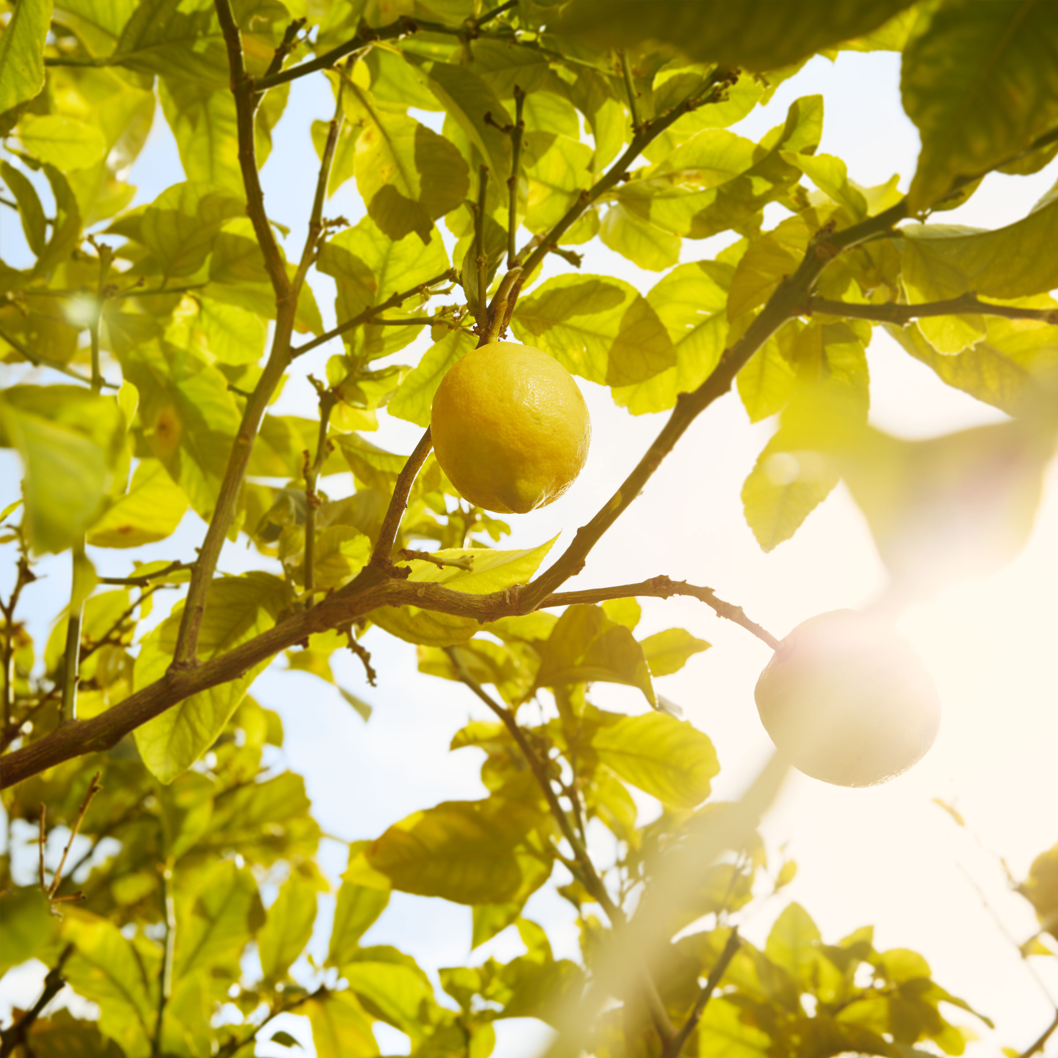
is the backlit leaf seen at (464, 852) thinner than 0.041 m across no
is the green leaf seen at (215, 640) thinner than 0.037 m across no
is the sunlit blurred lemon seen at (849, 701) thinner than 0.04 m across no
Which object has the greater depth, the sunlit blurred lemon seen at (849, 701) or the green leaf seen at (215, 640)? The green leaf.
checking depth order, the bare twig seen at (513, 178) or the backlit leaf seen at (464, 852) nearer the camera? It's the bare twig.
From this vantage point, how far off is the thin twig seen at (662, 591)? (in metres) Roughly 0.404 m from the viewpoint.
